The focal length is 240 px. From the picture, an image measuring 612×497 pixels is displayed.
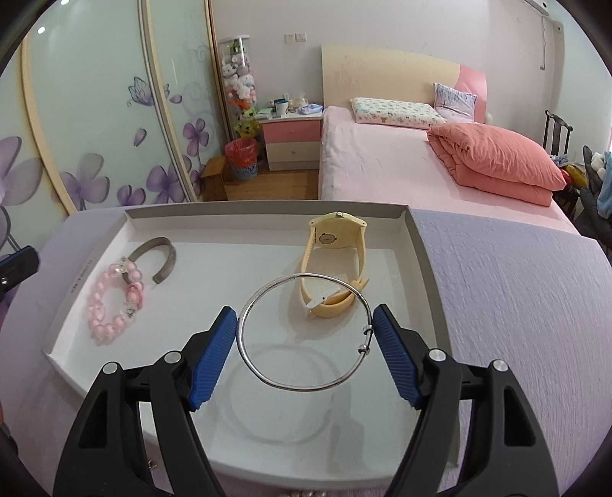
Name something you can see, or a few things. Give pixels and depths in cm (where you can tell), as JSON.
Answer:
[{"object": "pink bead bracelet", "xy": [115, 302]}, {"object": "yellow watch", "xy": [337, 264], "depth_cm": 19.6}, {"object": "grey cuff", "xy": [161, 256], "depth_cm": 21.6}, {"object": "silver hoop bangle", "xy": [306, 333]}]

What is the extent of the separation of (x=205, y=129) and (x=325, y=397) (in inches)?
75.44

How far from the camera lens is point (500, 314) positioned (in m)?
0.147

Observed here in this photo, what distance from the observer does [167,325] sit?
16.2 cm

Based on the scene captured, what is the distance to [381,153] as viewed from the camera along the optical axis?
41.14 inches

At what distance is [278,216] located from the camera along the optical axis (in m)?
0.222

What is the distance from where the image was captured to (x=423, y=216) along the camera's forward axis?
9.48 inches

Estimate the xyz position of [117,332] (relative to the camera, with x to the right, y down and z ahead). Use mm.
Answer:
(-168, 76, 151)

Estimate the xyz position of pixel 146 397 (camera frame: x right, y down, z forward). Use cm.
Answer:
(-5.6, 5.3, 5.6)

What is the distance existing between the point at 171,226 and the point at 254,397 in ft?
0.666

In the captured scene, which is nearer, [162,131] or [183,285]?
[183,285]

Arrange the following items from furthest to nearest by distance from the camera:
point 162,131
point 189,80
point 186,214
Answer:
1. point 189,80
2. point 162,131
3. point 186,214

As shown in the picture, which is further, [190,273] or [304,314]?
[190,273]

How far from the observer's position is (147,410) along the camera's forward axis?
0.110 metres

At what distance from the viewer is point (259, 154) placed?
1.874 m

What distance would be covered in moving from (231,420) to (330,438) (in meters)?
0.062

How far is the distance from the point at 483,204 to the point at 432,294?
91.2 cm

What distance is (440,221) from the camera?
0.234 meters
